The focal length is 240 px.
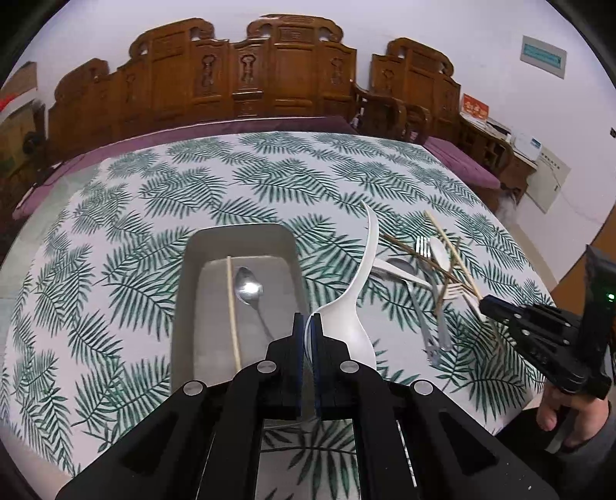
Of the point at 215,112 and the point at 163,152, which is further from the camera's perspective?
the point at 215,112

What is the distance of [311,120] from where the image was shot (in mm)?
1089

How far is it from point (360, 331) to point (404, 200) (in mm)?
377

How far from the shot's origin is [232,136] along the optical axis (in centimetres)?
59.0

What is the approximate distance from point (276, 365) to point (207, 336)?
0.177m

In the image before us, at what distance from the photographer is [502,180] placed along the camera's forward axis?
39.42 inches

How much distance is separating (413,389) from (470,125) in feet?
5.766

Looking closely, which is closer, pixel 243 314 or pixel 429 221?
pixel 243 314

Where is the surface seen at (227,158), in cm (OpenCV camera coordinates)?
(-18.6, -24.0, 49.1)

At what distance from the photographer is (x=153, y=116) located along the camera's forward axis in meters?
0.930

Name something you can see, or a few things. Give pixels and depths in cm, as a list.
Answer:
- leaf-print tablecloth (231, 184): 41.7 cm
- grey tray (184, 307): 21.1 cm
- white ladle (358, 292): 15.6 cm

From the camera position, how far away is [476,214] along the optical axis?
1.507 ft

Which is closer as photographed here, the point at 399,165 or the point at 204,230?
the point at 204,230

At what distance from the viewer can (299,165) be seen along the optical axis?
1.592 feet

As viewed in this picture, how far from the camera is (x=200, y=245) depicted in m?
0.261

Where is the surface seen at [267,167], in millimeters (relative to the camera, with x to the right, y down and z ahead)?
(-85, -199, 470)

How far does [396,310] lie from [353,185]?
0.280 metres

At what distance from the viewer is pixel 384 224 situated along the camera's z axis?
37.9 centimetres
